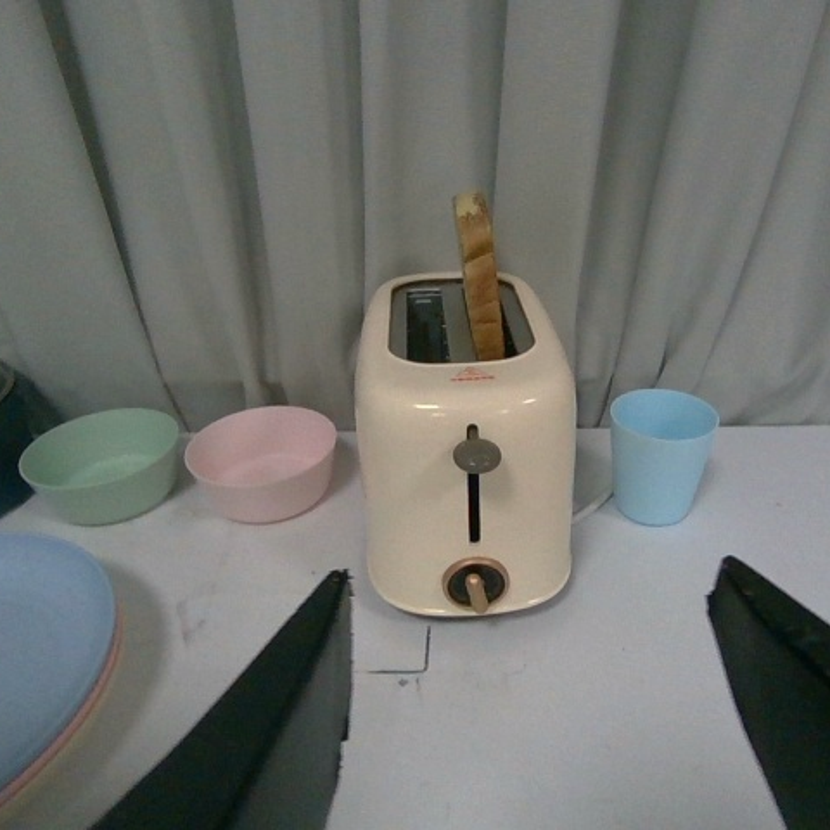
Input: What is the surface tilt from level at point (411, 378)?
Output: 4°
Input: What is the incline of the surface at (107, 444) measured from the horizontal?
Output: 69°
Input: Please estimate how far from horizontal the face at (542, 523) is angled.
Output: 89°
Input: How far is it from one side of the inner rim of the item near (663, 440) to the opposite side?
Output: 7.2 cm
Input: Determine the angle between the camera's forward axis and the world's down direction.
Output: 62°
